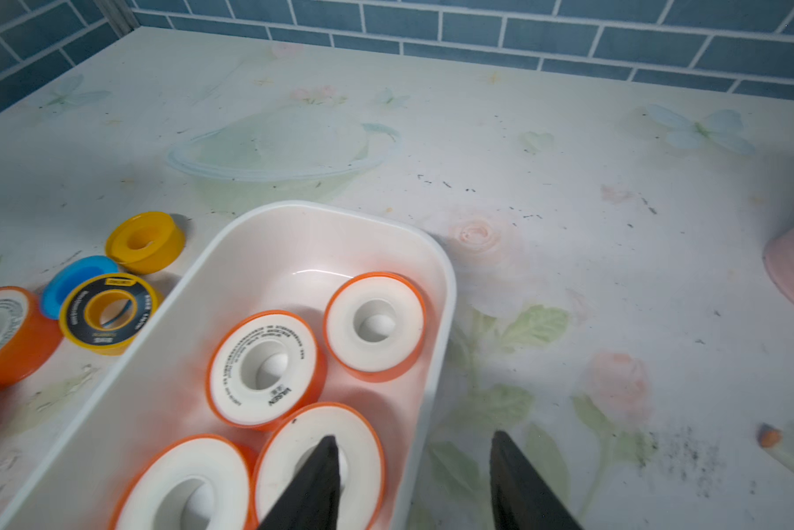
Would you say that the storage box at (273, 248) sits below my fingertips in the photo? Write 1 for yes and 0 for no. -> 0
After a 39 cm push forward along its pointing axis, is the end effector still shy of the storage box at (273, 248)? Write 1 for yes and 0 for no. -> 0
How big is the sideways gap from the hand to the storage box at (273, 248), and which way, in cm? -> left 10.7 cm
